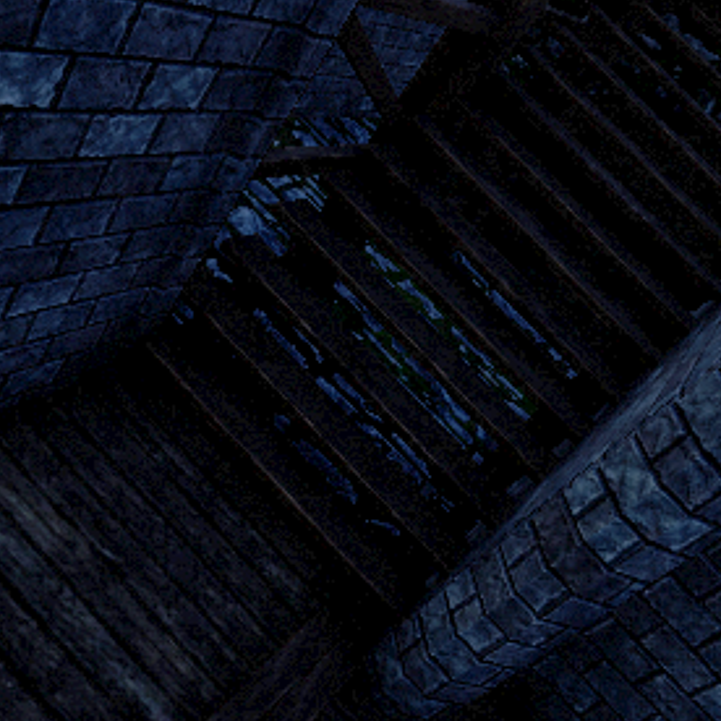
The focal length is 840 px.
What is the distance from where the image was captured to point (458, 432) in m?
6.41

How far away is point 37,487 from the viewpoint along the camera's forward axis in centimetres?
361

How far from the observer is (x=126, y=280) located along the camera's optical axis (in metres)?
3.87

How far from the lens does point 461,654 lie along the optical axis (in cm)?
363

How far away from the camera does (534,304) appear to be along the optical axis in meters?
5.27

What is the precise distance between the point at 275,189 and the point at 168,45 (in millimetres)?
4540

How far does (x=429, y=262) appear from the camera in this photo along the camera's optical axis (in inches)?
207

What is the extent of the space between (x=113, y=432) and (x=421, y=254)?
2.17 m

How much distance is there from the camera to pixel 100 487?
3817 millimetres

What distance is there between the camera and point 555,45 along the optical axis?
35.5 ft

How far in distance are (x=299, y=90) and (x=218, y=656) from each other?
2440 millimetres

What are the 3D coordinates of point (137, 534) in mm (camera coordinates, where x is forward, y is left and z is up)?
(3749, 1048, -819)

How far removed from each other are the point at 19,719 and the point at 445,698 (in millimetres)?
1964

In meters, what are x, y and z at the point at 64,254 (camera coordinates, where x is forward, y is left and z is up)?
(3.31, 1.16, 0.38)

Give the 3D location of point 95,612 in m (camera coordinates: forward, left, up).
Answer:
(3.30, 1.12, -1.06)

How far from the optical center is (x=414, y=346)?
4802mm

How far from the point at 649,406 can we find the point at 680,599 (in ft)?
3.37
